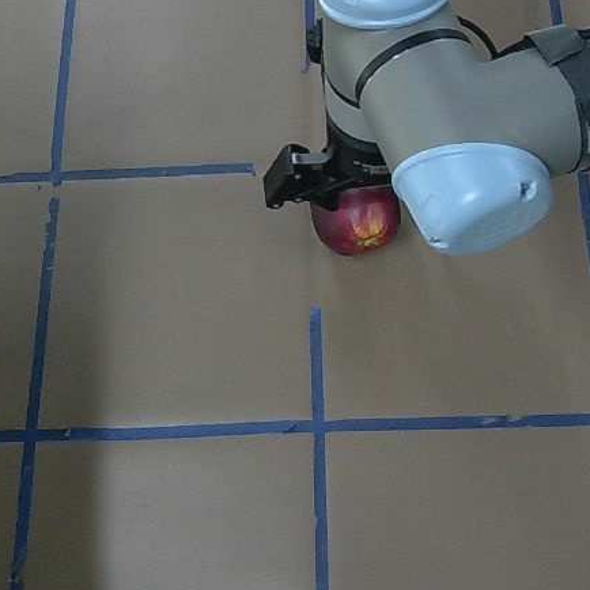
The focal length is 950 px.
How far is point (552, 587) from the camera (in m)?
0.726
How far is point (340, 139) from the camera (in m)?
0.673
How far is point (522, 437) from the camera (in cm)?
77.3
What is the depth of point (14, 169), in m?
0.902
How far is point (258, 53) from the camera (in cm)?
93.9
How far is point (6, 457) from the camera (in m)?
0.792
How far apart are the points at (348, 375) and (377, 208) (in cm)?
14.3
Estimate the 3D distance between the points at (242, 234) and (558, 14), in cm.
38.2
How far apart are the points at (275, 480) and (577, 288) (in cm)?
30.6
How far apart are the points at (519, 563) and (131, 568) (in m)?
0.304
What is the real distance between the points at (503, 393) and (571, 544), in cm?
12.5
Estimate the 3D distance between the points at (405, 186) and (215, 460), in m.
0.362
